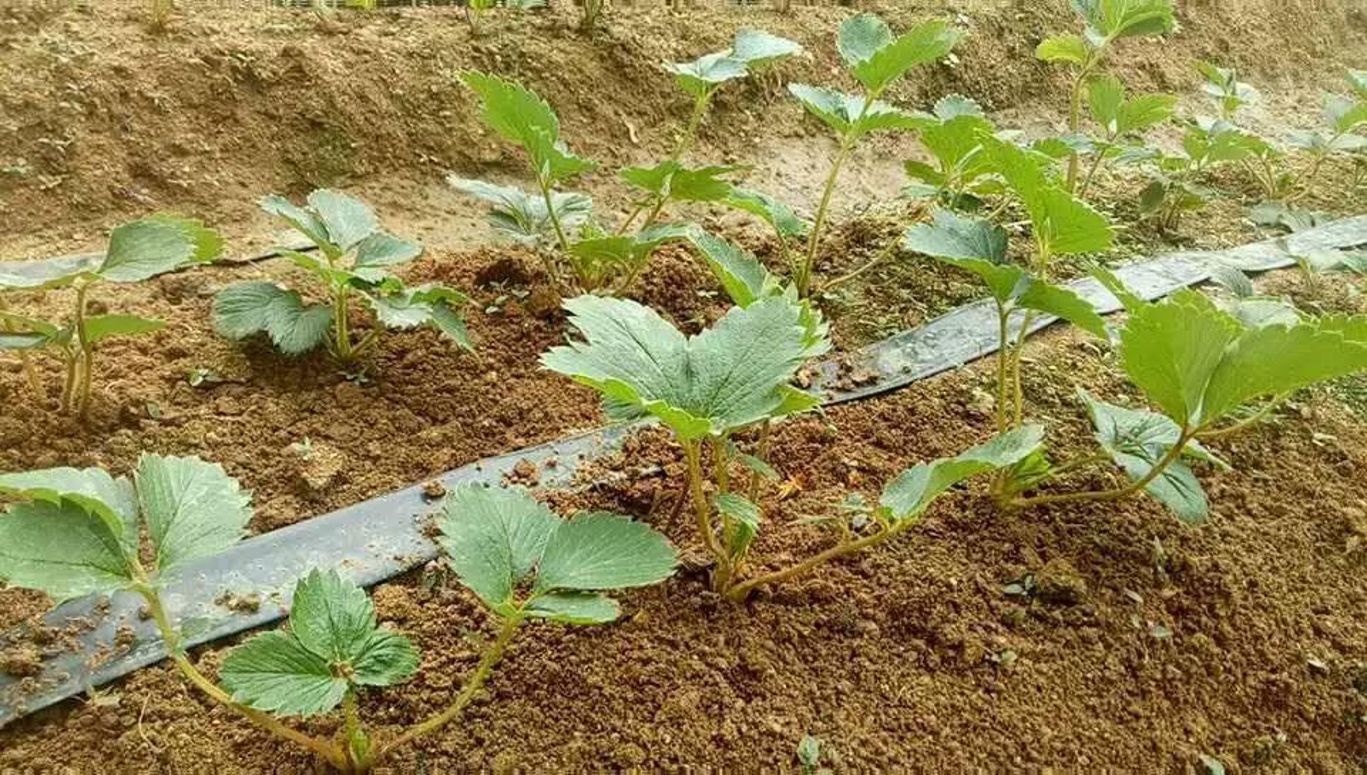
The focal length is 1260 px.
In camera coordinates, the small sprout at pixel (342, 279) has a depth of 77.2 centimetres.
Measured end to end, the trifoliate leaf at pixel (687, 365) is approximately 13.1 centimetres.
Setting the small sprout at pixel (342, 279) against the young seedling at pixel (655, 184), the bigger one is the young seedling.
